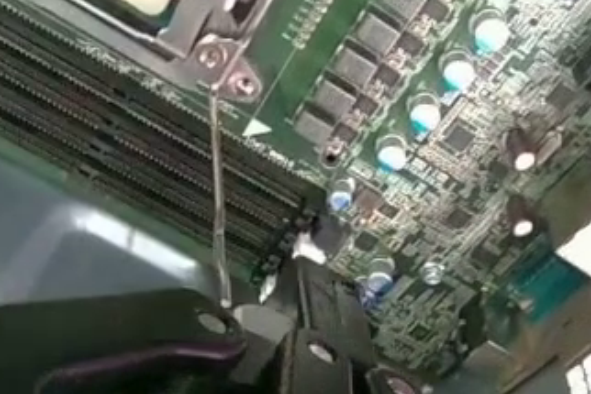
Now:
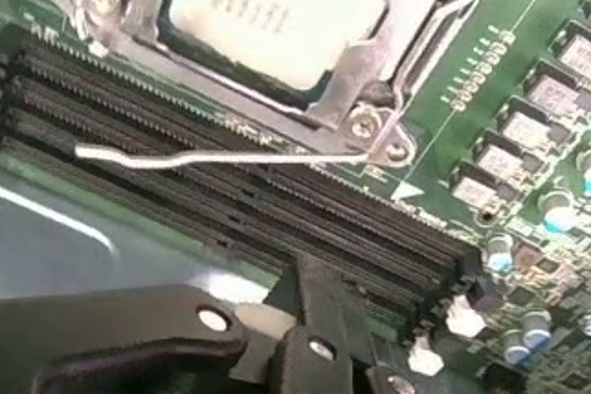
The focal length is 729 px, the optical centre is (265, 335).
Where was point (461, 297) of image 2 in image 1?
[306, 234]
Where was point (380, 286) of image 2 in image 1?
[235, 225]
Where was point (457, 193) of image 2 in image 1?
[302, 131]
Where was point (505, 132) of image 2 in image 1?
[338, 69]
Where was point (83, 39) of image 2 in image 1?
out of view
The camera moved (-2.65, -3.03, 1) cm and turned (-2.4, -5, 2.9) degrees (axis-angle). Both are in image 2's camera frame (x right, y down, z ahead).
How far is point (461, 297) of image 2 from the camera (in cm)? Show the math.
Match in image 1: (306, 234)
Lens distortion: small
Without the rotation = (306, 234) rotated by (2.4, 5, -2.9) degrees = (365, 198)
Parallax in y = 198 - 297 = -99 px
Pixels from centre = 198 - 335 = -137 px
Depth = (focal length * move down - pixels from centre * move ahead) / parallax = (729 * (-3.03) - (-137) * 1) / (-99) = (-2208.87 - (-137)) / (-99) = -2071.87 / (-99) = 20.9 cm
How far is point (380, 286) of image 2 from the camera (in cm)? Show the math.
Match in image 1: (235, 225)
Lens distortion: small
Without the rotation = (235, 225) rotated by (2.4, 5, -2.9) degrees = (292, 194)
Parallax in y = 194 - 286 = -92 px
Pixels from centre = 194 - 335 = -141 px
Depth = (focal length * move down - pixels from centre * move ahead) / parallax = (729 * (-3.03) - (-141) * 1) / (-92) = (-2208.87 - (-141)) / (-92) = -2067.87 / (-92) = 22.5 cm
